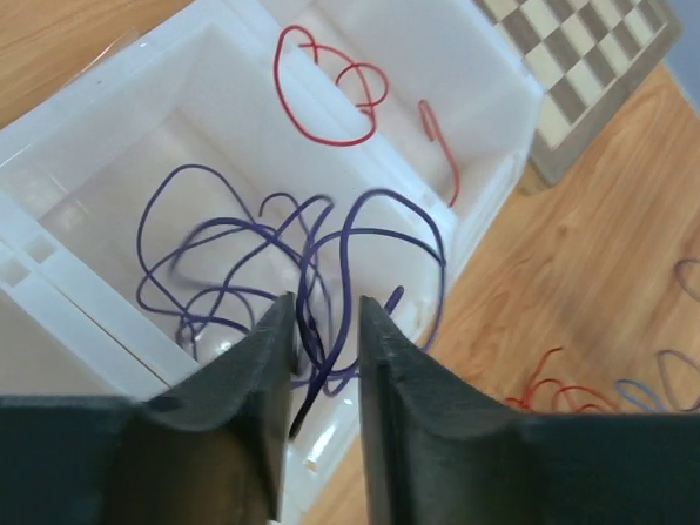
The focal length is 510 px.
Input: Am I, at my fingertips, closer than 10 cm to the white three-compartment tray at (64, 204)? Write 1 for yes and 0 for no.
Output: 0
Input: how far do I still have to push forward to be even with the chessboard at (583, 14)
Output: 32.7 cm
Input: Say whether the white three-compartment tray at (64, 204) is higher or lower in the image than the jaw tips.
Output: higher
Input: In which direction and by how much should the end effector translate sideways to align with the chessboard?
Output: right: 20.6 cm
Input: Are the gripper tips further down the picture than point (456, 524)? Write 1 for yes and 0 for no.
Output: 0
